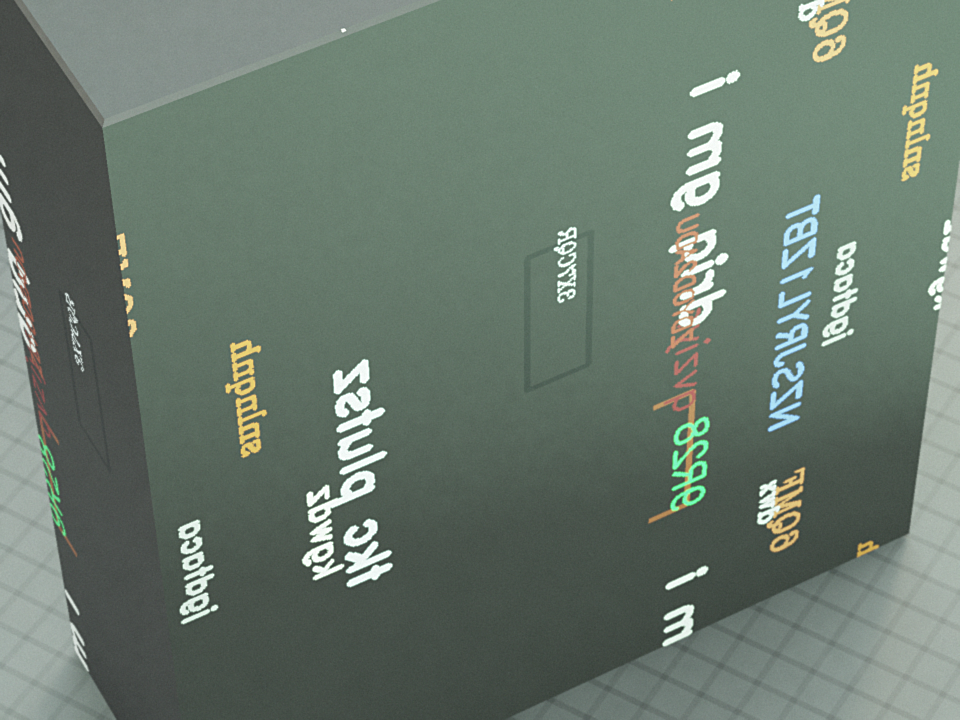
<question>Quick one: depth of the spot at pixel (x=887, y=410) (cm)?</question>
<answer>66.4 centimeters.</answer>
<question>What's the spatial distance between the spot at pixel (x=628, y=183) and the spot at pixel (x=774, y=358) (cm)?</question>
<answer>7.2 centimeters.</answer>
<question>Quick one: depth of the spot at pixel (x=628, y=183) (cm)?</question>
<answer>57.3 centimeters.</answer>
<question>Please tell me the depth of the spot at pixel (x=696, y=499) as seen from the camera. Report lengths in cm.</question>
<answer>65.1 centimeters.</answer>
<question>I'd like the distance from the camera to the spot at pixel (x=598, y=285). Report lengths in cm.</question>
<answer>58.8 centimeters.</answer>
